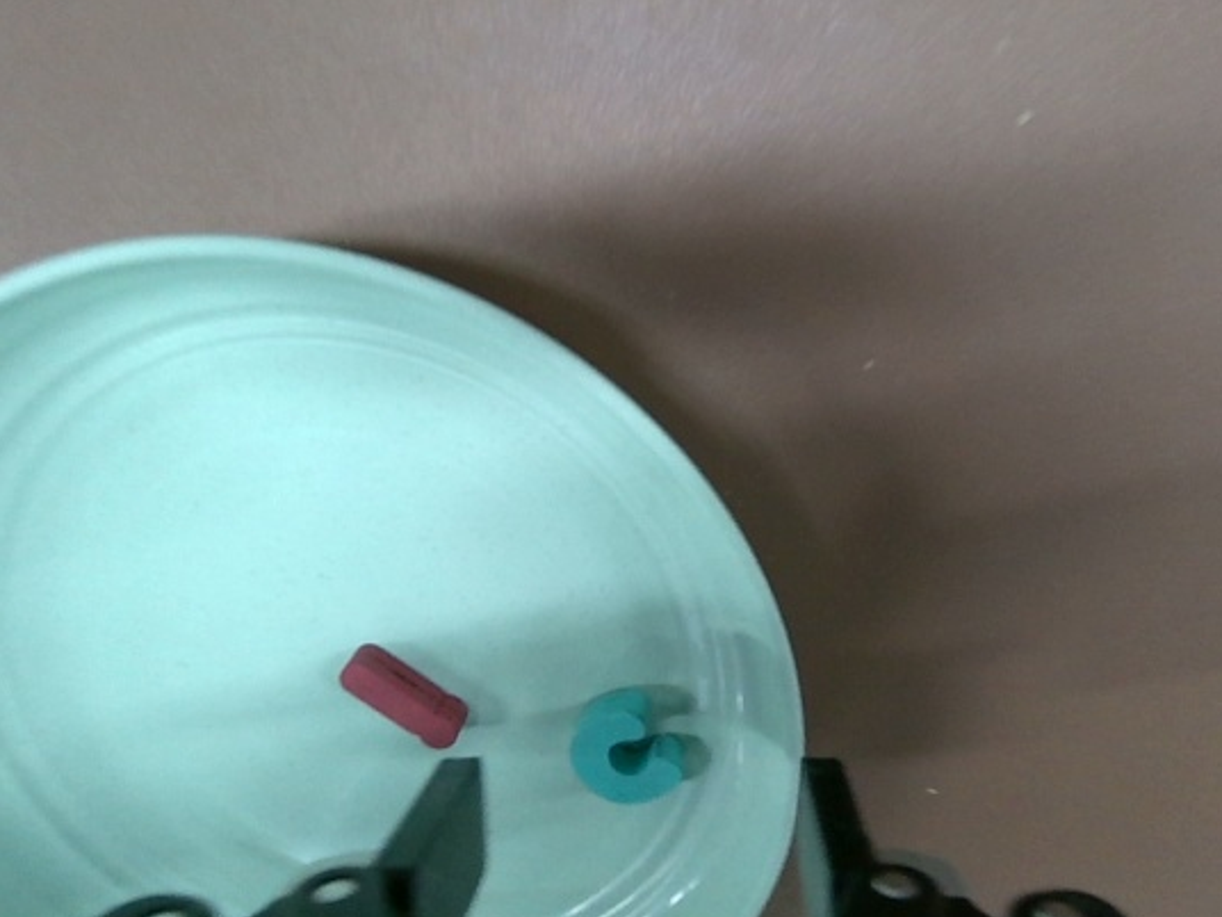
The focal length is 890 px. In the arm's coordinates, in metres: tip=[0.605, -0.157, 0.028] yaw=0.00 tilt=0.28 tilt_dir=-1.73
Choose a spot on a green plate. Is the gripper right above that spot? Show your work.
Green plate: pixel (256, 457)
Spot straight below the gripper: (649, 729)
Gap right in the picture ≈ -0.074 m
Gap up in the picture ≈ 0.060 m
Picture right, in the arm's axes = (cos(yaw), sin(yaw)) = (cos(0.00), sin(0.00)) = (1.000, 0.000)
Picture up, in the arm's axes = (-sin(yaw), cos(yaw)) = (0.000, 1.000)
Move = gap right × picture right + gap up × picture up = -0.074 × (1.000, 0.000) + 0.060 × (0.000, 1.000) = (-0.074, 0.060) m
Target = tip + move = (0.605, -0.157) + (-0.074, 0.060) = (0.531, -0.097) m
Distance to move = √((-0.074)² + 0.060²) = 0.095 m
Lined up (within 0.02 m)? 0.095 ≥ 0.02, so no
